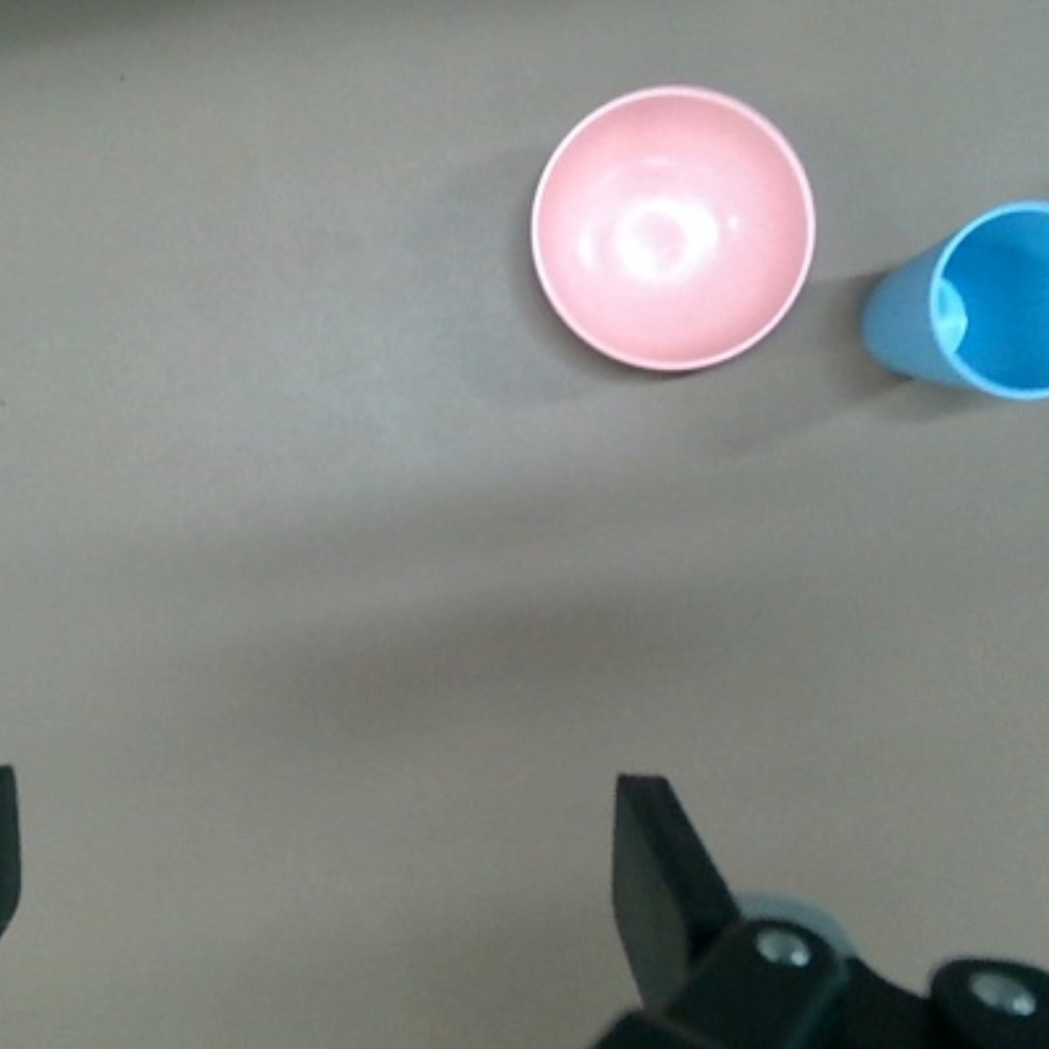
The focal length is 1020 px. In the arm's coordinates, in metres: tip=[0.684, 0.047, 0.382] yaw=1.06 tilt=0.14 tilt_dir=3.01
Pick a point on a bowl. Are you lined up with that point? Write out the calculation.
Bowl: pixel (675, 213)
Spot straight below the gripper: (404, 545)
Gap right in the image ≈ 0.145 m
Gap up in the image ≈ 0.173 m
Image right, in the arm's axes = (cos(yaw), sin(yaw)) = (cos(1.06), sin(1.06)) = (0.489, 0.872)
Image up, in the arm's axes = (-sin(yaw), cos(yaw)) = (-0.872, 0.489)
Move = gap right × image right + gap up × image up = 0.145 × (0.489, 0.872) + 0.173 × (-0.872, 0.489) = (-0.080, 0.211) m
Target = tip + move = (0.684, 0.047) + (-0.080, 0.211) = (0.604, 0.258) m
Length of the move = √((-0.080)² + 0.211²) = 0.226 m
Lined up (within 0.02 m)? 0.226 ≥ 0.02, so no
